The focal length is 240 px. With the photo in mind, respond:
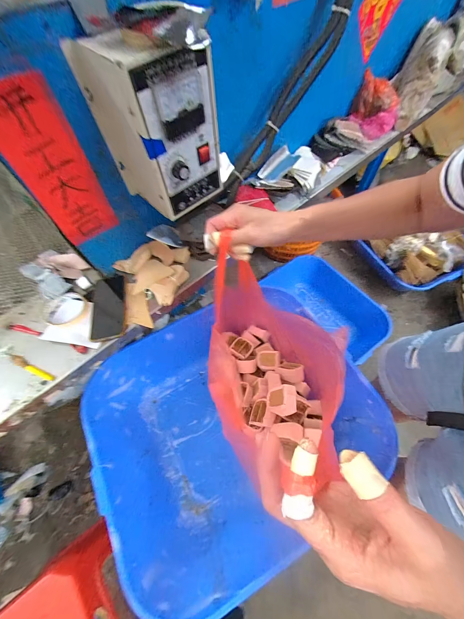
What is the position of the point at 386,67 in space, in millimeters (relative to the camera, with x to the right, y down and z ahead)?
(529, -828, 808)

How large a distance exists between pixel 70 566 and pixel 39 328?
0.527 m

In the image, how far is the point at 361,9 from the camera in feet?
1.892

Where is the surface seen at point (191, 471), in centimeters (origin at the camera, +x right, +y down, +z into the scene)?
(-10.1, 40.8, 59.5)

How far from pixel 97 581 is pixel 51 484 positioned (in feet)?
2.006

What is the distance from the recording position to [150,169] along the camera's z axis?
0.373m

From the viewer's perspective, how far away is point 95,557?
1.813 feet

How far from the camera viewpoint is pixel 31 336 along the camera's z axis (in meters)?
0.517

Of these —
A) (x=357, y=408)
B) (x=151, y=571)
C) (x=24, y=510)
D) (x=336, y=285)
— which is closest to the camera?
(x=151, y=571)

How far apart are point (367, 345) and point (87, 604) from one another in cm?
126.4

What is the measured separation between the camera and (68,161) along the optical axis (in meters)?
0.380

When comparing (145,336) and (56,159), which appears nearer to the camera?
(56,159)

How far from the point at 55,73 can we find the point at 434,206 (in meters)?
0.524

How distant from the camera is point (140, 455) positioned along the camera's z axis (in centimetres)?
57.4

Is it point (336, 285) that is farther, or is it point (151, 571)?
point (336, 285)

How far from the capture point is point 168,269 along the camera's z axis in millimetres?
548

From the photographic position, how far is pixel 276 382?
555 millimetres

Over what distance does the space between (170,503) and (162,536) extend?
6.7cm

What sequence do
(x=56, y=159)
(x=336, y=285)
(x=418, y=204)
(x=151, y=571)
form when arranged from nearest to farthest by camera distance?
(x=418, y=204)
(x=56, y=159)
(x=151, y=571)
(x=336, y=285)

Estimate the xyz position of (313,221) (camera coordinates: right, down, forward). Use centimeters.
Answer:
(11.1, -12.1, 32.4)

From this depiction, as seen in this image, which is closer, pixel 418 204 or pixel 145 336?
pixel 418 204

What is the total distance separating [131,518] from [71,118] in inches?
27.93

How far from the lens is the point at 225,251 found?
13.03 inches
